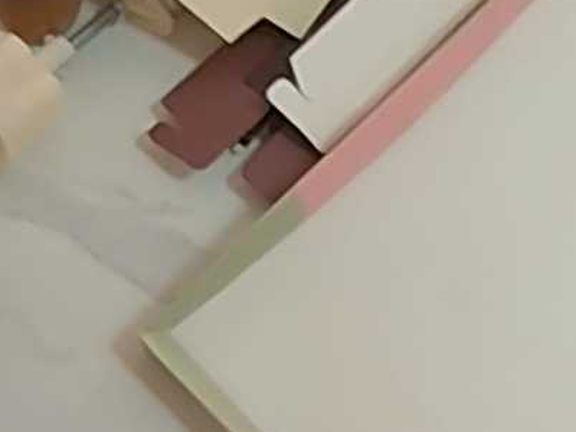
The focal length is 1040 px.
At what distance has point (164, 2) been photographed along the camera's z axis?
639mm

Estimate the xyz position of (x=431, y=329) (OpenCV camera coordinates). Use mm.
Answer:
(88, 72, 680)

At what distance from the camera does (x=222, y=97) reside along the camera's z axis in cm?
61.5

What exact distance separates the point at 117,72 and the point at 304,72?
11.5 centimetres

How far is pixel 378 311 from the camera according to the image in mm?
681

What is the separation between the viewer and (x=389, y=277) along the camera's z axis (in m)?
0.69

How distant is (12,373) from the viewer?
547 millimetres

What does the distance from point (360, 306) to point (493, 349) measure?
8.5 cm

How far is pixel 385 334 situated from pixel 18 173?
0.831ft

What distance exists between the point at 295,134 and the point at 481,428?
21.5 cm

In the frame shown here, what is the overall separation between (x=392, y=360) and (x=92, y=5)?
0.950ft

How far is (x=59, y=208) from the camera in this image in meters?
0.59

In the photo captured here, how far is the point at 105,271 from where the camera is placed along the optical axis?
58.2 cm

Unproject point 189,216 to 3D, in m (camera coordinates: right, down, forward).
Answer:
(-0.058, 0.000, 0.601)

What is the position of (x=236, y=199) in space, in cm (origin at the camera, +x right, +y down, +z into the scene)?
(-3.0, -1.0, 60.5)

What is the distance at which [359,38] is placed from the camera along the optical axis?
0.61m

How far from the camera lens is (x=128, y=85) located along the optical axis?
0.62m
